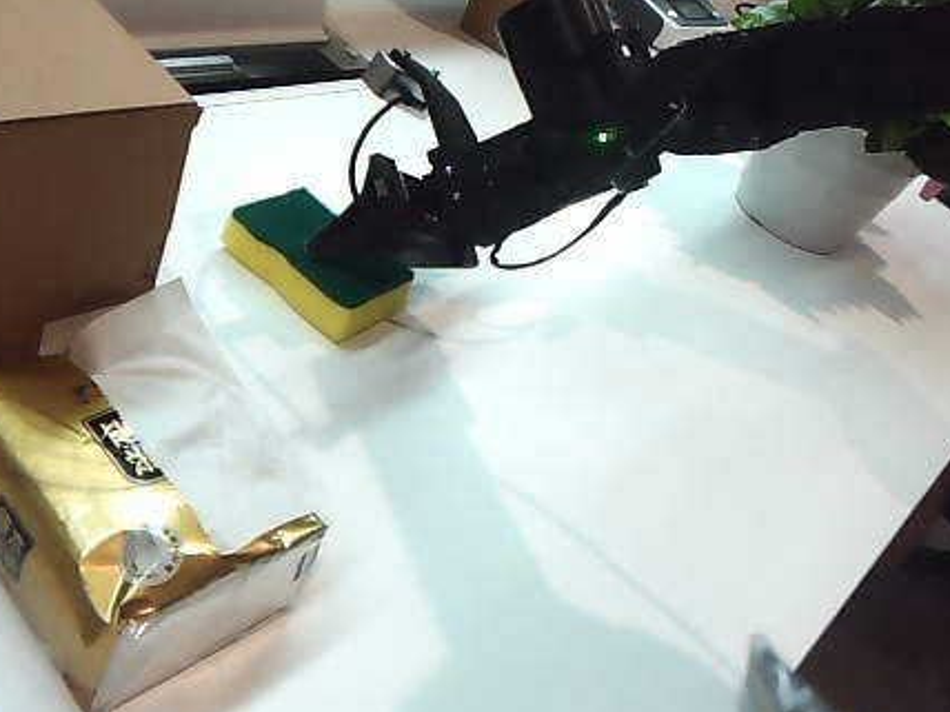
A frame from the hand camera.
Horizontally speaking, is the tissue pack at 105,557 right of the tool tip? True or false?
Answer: False
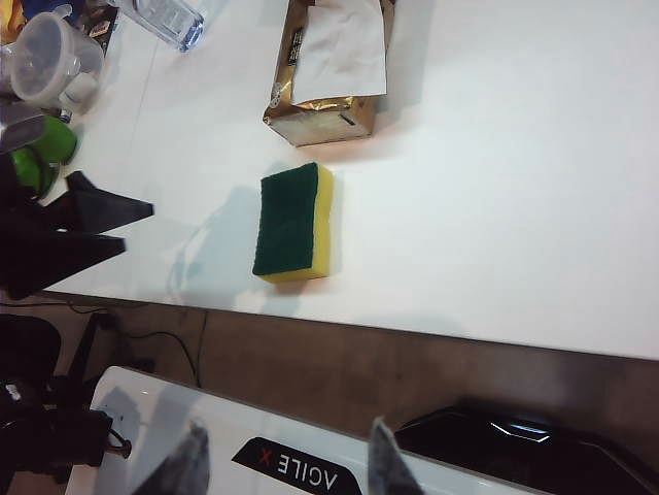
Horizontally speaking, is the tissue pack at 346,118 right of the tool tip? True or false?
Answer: True
